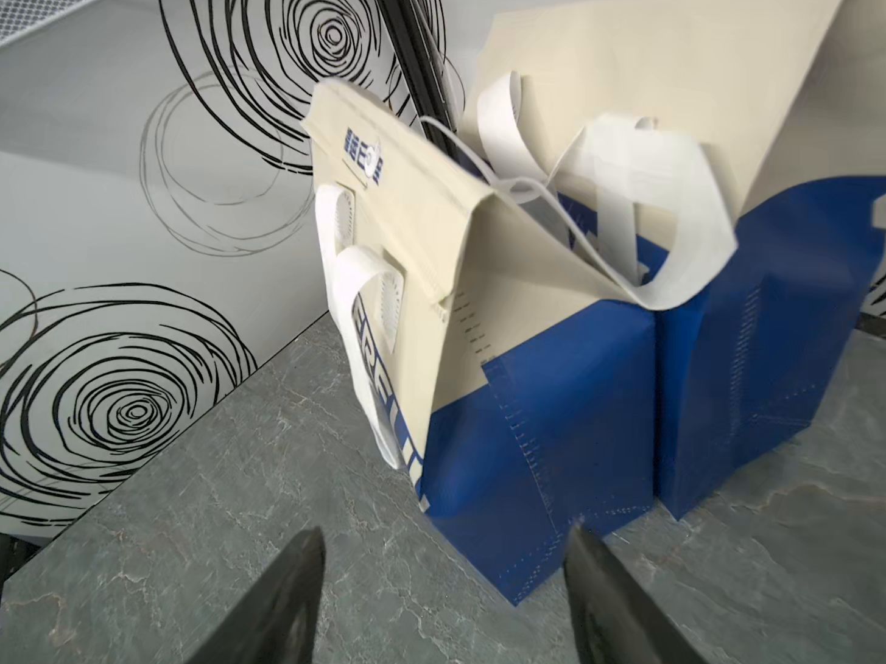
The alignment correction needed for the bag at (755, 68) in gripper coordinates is 9.2 cm to the right and 9.5 cm up.
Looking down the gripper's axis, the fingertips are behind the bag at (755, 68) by 7.8 cm.
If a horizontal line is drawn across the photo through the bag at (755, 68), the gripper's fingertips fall below it.
